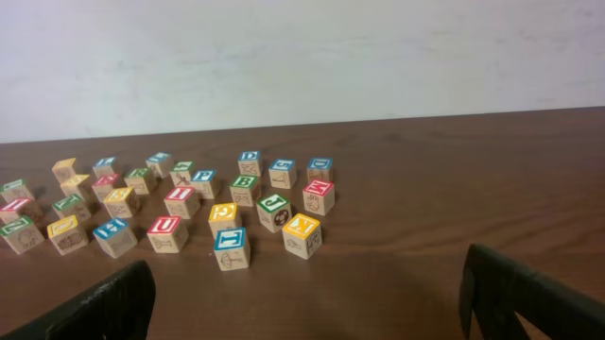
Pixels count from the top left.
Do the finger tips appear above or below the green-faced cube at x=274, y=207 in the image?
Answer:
Below
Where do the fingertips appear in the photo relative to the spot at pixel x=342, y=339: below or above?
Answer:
Above
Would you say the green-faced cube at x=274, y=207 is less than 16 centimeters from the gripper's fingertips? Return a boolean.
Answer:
False
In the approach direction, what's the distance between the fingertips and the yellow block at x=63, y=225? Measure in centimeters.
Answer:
About 22.9 centimeters
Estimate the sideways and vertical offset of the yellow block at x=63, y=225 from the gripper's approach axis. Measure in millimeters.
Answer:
Left 284 millimeters and down 142 millimeters
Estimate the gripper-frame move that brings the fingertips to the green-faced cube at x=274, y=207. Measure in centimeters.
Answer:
Left 3.0 centimeters, down 11.6 centimeters and forward 23.0 centimeters
